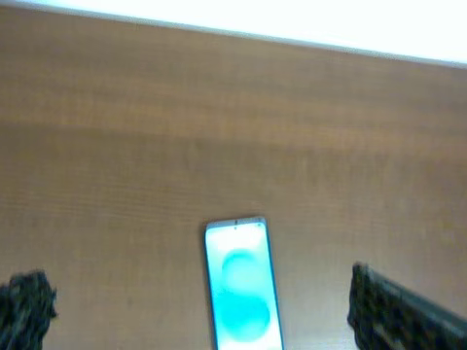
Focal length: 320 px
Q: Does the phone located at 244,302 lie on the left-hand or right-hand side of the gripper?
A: Right
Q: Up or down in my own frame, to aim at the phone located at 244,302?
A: Down
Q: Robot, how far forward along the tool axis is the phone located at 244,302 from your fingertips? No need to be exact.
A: 183 mm
